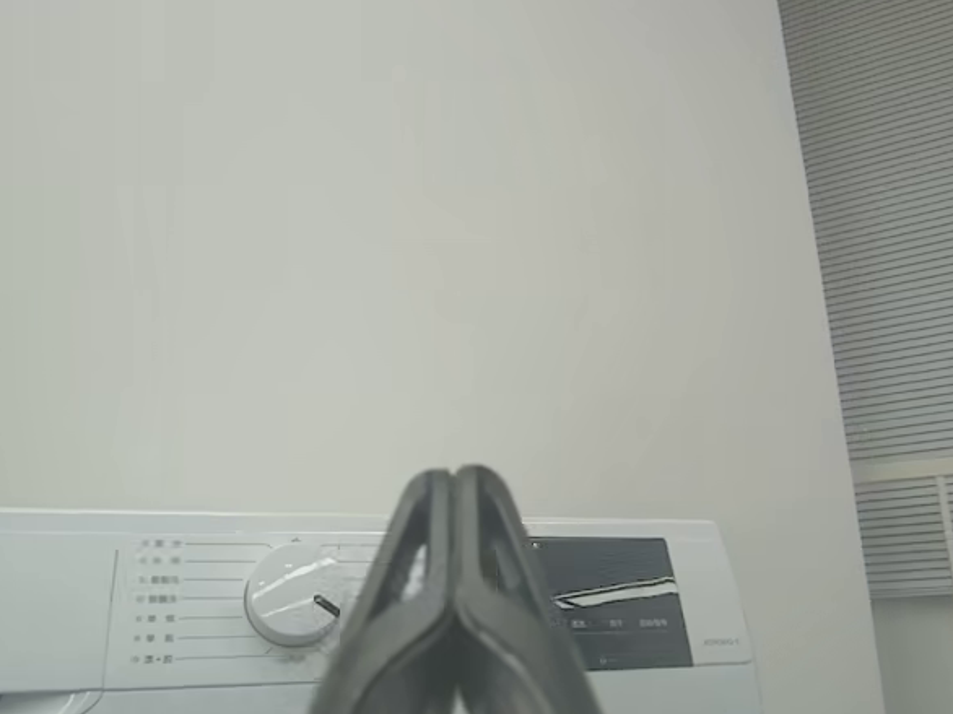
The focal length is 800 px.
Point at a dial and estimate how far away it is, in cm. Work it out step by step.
Location: (296, 594)
Endpoints: (258, 632), (334, 556)
Size in the image = sqrt((334 - 258)**2 + (632 - 556)**2) = 107 px
True size ~ 5.7 cm
Distance from the camera = focal length * true size / size in the image = 800 * 5.7 / 107 = 42.6 cm
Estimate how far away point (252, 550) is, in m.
0.455
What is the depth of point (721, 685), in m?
0.502
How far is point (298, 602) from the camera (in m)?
0.442
